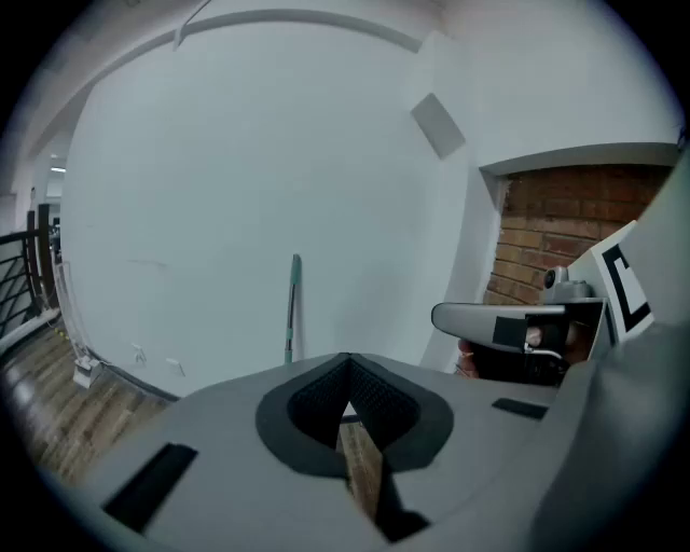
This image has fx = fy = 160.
more distant: pixel 206,247 or pixel 421,174	Pixel 421,174.
pixel 350,166 observed depth	46.8 centimeters.
true distance pixel 306,187 to pixel 206,247	38.1 centimeters.
lens-to-pixel 277,191 distance	44.4 centimeters.
closer one (pixel 261,326, pixel 306,187)	Pixel 306,187.
d(pixel 277,191, pixel 350,166)	24.5 centimeters.
distance from camera to pixel 357,182	48.5 centimeters.
